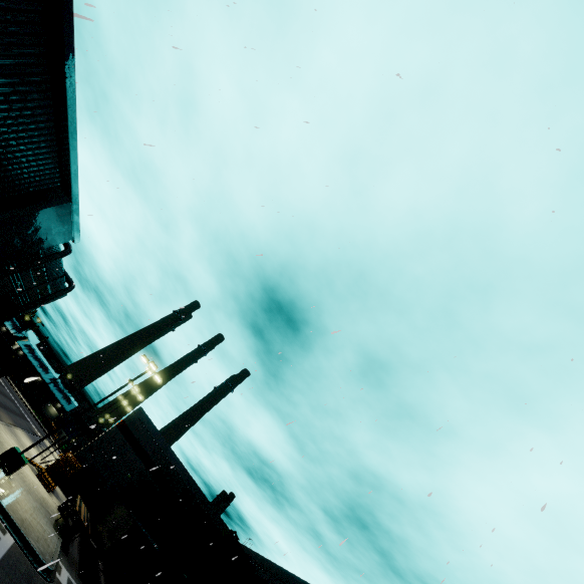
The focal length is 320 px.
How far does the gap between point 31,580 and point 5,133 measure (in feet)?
63.1

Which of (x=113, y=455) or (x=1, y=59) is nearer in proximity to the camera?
(x=1, y=59)

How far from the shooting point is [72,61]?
2573 mm

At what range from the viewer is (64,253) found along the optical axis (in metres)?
47.0

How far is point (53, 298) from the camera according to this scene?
56118 mm

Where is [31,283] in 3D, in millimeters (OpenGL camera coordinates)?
(-42268, 1283, -51418)

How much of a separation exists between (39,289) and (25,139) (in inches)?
2593

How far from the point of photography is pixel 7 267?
44.3 m

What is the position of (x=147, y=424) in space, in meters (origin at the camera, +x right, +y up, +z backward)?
(-19.54, -17.43, -41.89)

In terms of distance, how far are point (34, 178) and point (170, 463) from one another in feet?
154

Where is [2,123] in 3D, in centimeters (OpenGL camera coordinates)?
(-265, 151, -291)

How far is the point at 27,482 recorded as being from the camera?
23293 millimetres

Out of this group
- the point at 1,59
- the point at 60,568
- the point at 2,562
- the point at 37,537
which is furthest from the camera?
the point at 60,568

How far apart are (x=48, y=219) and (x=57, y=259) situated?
53182 mm

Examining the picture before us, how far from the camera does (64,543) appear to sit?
905 inches

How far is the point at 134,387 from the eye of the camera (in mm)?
32686

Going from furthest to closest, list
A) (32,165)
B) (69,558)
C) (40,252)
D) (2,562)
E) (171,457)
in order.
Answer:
(40,252)
(171,457)
(69,558)
(2,562)
(32,165)

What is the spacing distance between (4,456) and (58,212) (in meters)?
23.9

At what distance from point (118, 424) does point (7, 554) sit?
2996 centimetres

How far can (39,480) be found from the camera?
27630 millimetres

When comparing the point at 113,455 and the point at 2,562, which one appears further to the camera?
the point at 113,455

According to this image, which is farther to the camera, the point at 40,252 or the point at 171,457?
the point at 40,252

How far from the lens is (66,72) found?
2.62 meters
